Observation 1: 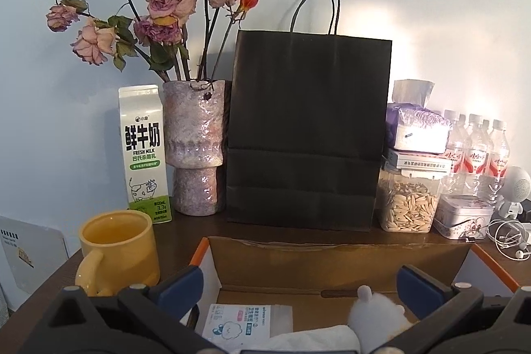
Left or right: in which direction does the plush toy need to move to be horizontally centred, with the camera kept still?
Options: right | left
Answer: left
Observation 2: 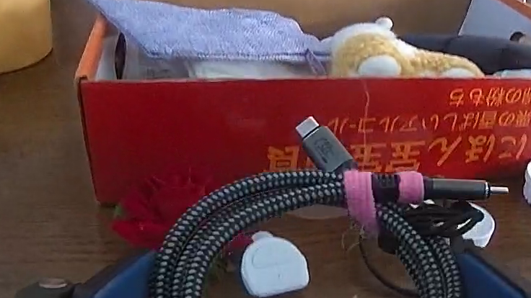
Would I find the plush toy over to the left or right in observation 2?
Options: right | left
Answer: right
